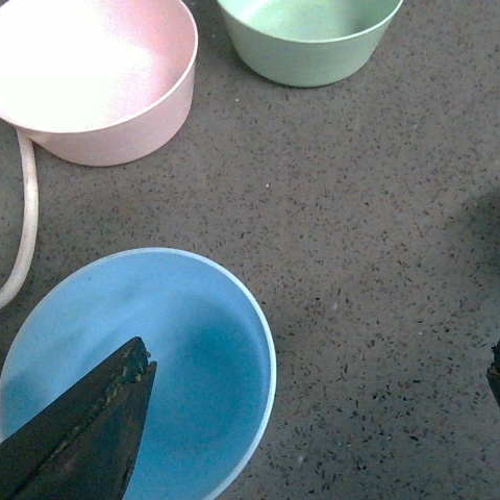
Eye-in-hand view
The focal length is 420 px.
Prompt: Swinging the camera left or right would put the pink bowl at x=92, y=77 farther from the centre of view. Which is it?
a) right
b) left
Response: a

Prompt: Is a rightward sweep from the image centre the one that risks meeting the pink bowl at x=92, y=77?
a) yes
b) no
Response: b

